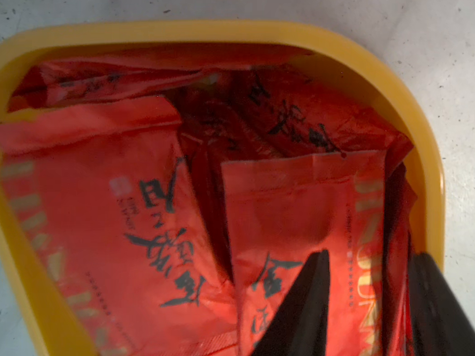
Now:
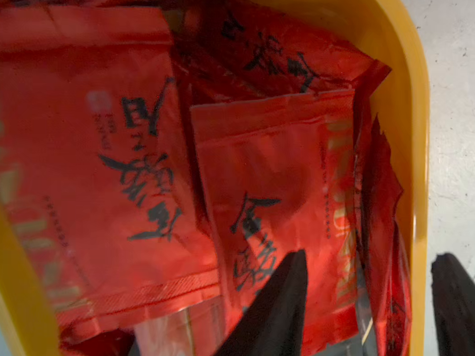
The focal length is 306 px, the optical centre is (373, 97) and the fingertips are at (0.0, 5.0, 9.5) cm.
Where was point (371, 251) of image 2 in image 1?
[394, 324]
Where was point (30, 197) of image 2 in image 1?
[75, 274]
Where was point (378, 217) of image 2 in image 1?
[399, 284]
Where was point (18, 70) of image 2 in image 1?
[54, 164]
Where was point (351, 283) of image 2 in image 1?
out of view
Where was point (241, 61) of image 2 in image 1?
[266, 126]
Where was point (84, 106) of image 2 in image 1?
[108, 192]
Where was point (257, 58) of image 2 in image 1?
[281, 124]
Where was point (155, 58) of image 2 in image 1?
[165, 139]
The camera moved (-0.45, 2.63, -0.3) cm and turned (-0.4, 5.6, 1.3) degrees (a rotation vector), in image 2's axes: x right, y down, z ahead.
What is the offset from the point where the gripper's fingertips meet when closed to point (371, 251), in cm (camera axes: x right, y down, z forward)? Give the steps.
In image 1: (394, 324)
Lens distortion: small
Without the rotation = (394, 324) rotated by (0.4, -5.6, -1.3) degrees = (369, 320)
Shift in y = 320 - 251 = 69 px
Pixels from centre = 320 - 97 = 223 px
Depth = (focal length × move down - pixels from centre × move ahead) / shift = (306 × 2.63 - 223 × (-0.3)) / 69 = (804.78 - (-66.9)) / 69 = 871.68 / 69 = 12.6 cm
Right of the camera ≈ -0.1 cm
Down from the camera ≈ 5.9 cm
Offset = (right, down, depth) - fingertips = (-0.1, 5.9, 12.6) - (0.0, 5.0, 9.5) = (-0.1, 0.9, 3.1) cm
Between the fingers? no
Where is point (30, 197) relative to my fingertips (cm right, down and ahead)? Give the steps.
In image 1: (75, 274)
Lens distortion: small
Without the rotation = (75, 274) rotated by (0.4, -5.6, -1.3) degrees = (17, 298)
Shift in y = 298 - 197 = 101 px
Pixels from centre = 298 - 97 = 201 px
Depth = (focal length × move down - pixels from centre × move ahead) / shift = (306 × 2.63 - 201 × (-0.3)) / 101 = (804.78 - (-60.3)) / 101 = 865.08 / 101 = 8.6 cm
Right of the camera ≈ -9.6 cm
Down from the camera ≈ 2.6 cm
Offset = (right, down, depth) - fingertips = (-9.6, 2.6, 8.6) - (0.0, 5.0, 9.5) = (-9.6, -2.4, -0.9) cm
Between the fingers? no
